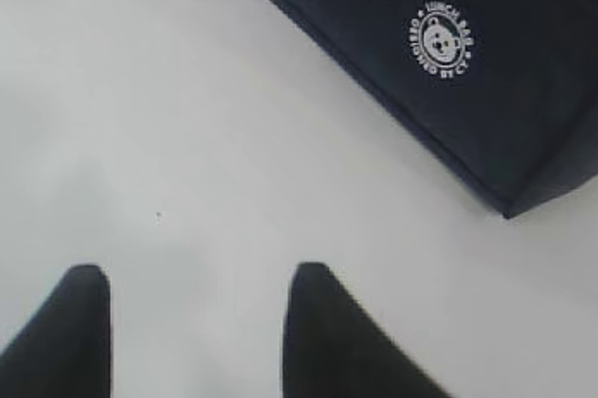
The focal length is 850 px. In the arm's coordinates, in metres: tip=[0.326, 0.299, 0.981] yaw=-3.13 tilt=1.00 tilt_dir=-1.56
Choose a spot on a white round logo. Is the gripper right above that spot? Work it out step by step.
White round logo: at (443, 42)
Going straight down, the gripper lands: below the picture
Error right in the picture ~ 0.110 m
Error up in the picture ~ 0.198 m
Picture right, in the arm's axes = (cos(yaw), sin(yaw)) = (cos(-3.13), sin(-3.13)) = (-1.000, -0.012)
Picture up, in the arm's axes = (-sin(yaw), cos(yaw)) = (0.012, -1.000)
Move = error right * picture right + error up * picture up = 0.110 * (-1.000, -0.012) + 0.198 * (0.012, -1.000) = (-0.108, -0.199) m
Target = tip + move = (0.326, 0.299) + (-0.108, -0.199) = (0.218, 0.100) m
Length of the move = sqrt((-0.108)**2 + (-0.199)**2) = 0.226 m
Lined up (within 0.02 m)? 0.226 >= 0.02, so no
